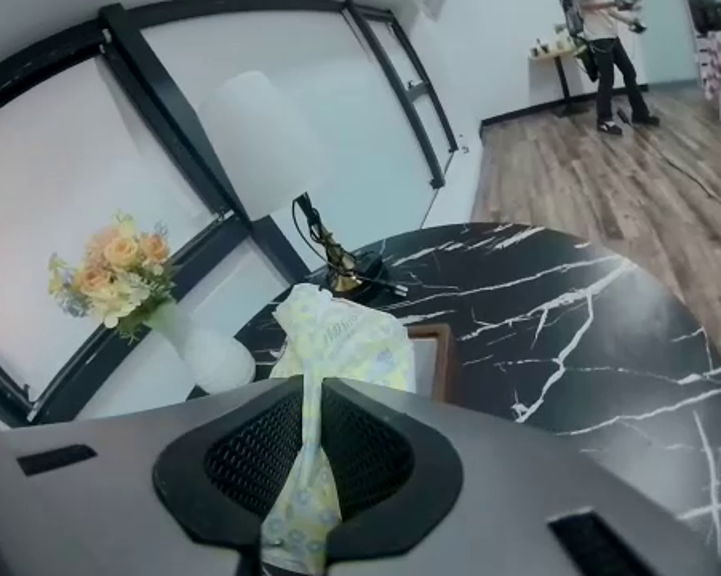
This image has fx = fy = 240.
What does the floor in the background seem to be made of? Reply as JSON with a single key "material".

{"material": "wood or wood-look planks"}

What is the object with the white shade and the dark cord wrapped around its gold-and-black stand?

It's a table lamp.

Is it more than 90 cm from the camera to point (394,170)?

yes

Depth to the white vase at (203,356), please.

32 cm

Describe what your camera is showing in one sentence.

My gripper is holding a crinkled, pale yellow patterned item over a dark round table with a lamp and a vase of flowers, while a person stands on the wood-look floor in the background.

